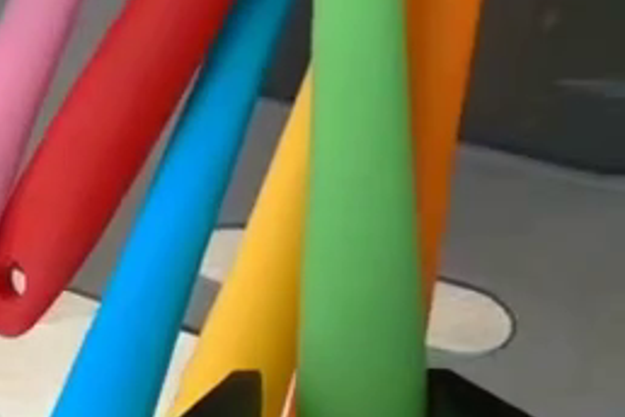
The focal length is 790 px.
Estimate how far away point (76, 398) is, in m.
0.12
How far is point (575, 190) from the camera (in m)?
0.17
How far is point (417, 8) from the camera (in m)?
0.11
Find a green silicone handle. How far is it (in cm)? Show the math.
Location: (362, 306)
Edges: (304, 260), (417, 260)
Apparent span = 417 - 304 = 113 px
True span ≈ 1.4 cm
Depth = focal length · true span / apparent span = 790 · 1.4 / 113 = 9.8 cm
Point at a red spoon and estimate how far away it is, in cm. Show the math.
Location: (119, 105)
Edges: (98, 46), (180, 94)
Apparent span = √((180 - 98)² + (94 - 46)²) = 95 px
True span ≈ 1.5 cm
Depth = focal length · true span / apparent span = 790 · 1.5 / 95 = 12.5 cm
